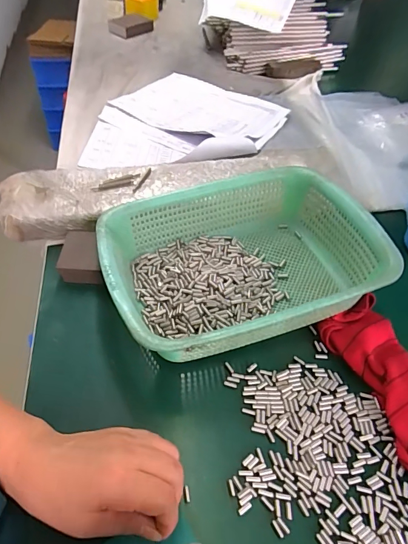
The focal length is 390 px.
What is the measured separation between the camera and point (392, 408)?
36.6 centimetres

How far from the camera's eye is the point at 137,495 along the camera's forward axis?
25.5cm

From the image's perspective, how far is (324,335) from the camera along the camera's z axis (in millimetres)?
434

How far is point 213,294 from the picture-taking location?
0.441m

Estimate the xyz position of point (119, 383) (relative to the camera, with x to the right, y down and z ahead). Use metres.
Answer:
(-0.091, 0.120, 0.399)

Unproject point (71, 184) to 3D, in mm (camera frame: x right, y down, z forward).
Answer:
(-186, -119, 555)

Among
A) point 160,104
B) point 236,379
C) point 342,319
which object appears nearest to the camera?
point 236,379

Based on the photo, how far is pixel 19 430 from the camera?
287mm

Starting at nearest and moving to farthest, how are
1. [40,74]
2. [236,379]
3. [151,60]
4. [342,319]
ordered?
[236,379]
[342,319]
[151,60]
[40,74]

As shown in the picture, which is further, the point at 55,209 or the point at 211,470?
the point at 55,209

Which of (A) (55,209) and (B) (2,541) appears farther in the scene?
(A) (55,209)

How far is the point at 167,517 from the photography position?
0.266 m

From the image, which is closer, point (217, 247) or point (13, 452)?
point (13, 452)

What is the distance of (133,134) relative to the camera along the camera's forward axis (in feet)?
2.408

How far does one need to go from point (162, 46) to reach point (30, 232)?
0.720 m

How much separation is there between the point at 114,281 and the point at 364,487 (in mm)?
301

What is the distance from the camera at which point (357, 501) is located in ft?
1.042

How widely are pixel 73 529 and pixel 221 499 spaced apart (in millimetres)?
124

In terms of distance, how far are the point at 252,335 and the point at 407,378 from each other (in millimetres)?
155

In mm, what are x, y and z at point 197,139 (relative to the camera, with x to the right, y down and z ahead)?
(-13, -230, 722)

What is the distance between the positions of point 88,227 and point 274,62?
66.4 cm

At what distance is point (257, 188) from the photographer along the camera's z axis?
0.529m

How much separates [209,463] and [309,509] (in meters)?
0.093
